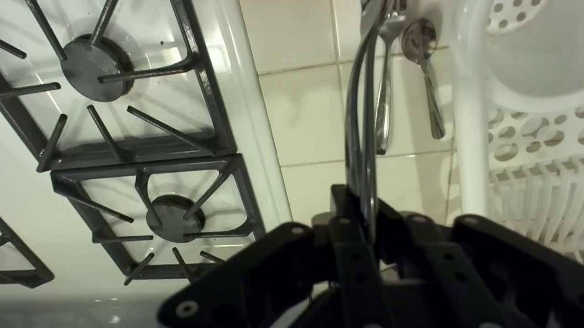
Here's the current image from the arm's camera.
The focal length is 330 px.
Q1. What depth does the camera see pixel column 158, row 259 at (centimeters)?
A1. 55.2 cm

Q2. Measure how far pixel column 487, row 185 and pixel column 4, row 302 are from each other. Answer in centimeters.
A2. 88.2 cm

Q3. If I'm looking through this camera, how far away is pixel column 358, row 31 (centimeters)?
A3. 30.7 cm

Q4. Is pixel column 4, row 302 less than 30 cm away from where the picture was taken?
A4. No

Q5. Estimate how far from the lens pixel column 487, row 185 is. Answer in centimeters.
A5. 25.7 cm

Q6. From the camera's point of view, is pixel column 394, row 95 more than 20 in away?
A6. No

